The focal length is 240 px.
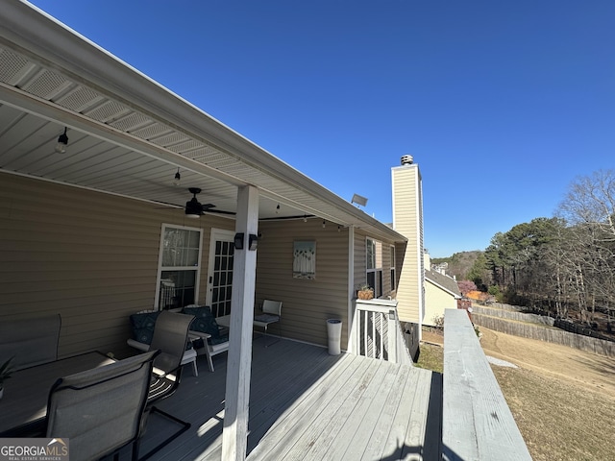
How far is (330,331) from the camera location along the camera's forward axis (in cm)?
451

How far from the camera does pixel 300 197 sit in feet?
8.59

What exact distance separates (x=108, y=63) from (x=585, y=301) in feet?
89.8

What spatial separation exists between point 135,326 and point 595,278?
85.4ft

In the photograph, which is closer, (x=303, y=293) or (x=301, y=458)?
(x=301, y=458)

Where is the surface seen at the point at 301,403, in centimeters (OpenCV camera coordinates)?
(-8, 214, 296)

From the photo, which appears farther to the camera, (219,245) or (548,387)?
(548,387)

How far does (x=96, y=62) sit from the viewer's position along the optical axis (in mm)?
859

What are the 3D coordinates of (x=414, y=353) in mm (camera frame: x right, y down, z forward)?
(4312, 4969, 9656)

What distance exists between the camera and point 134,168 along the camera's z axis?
2.51 m

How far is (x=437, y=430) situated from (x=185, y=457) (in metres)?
2.48

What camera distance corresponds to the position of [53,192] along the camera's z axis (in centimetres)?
311

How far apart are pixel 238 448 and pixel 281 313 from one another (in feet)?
10.9

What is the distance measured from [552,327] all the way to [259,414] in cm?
2383

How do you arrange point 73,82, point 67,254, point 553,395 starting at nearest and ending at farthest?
point 73,82, point 67,254, point 553,395

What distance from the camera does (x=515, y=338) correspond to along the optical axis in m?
15.1

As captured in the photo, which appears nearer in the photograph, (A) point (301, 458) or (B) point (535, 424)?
(A) point (301, 458)

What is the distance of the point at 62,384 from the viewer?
4.22 ft

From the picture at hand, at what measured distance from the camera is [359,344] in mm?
4773

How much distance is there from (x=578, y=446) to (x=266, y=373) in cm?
723

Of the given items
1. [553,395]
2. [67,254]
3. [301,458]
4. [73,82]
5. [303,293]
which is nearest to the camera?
[73,82]

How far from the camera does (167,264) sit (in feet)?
14.0

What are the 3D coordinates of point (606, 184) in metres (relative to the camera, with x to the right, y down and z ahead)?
(19.38, -2.96, 15.54)
